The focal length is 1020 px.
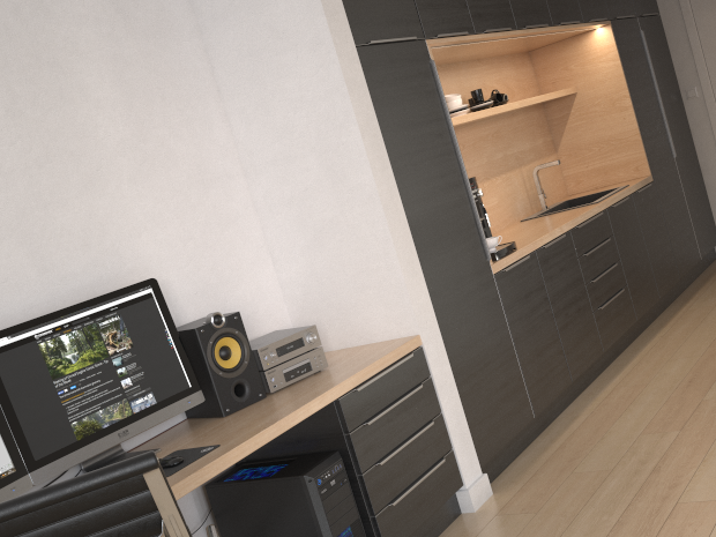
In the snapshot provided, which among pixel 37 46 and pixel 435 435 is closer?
pixel 37 46

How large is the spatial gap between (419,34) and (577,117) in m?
2.73

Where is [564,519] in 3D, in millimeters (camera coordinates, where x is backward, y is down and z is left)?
(-3721, 917, -754)

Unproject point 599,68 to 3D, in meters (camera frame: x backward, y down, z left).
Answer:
(-6.78, -1.32, -1.60)

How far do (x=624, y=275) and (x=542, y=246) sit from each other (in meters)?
1.07

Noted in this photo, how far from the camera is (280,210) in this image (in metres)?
4.23

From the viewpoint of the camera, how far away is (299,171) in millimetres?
4131

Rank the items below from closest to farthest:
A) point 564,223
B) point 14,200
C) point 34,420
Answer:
point 34,420, point 14,200, point 564,223

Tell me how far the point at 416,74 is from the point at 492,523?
190 centimetres

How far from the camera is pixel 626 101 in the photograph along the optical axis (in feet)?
22.1

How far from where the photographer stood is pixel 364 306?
13.5 feet

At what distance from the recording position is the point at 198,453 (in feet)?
10.2

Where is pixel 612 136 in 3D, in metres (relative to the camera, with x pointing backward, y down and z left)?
(-6.85, -0.88, -1.70)

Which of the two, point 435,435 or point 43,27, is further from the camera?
point 435,435

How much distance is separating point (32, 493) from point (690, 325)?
4.73 m

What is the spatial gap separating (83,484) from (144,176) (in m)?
1.89

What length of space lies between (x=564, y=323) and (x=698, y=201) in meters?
2.92

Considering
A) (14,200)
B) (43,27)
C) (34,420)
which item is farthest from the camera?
(43,27)

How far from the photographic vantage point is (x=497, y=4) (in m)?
5.25

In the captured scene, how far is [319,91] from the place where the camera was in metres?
3.99

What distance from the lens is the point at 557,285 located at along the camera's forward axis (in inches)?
204

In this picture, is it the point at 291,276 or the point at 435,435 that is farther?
the point at 291,276

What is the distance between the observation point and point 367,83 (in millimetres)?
4064
